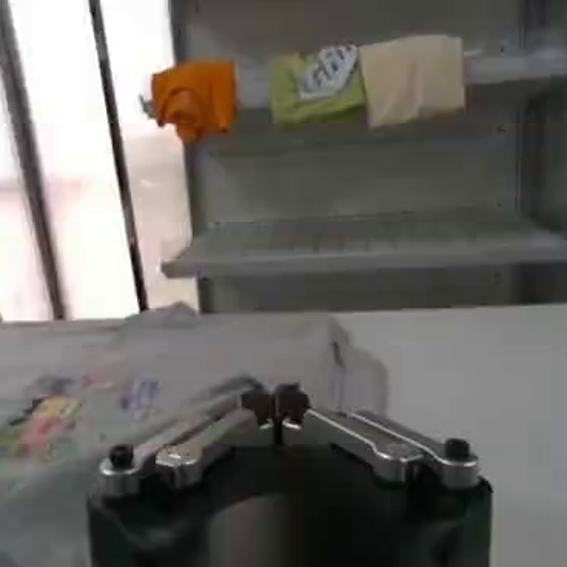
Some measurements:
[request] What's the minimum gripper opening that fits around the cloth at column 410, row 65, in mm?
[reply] 193
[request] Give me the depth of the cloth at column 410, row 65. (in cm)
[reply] 100.5
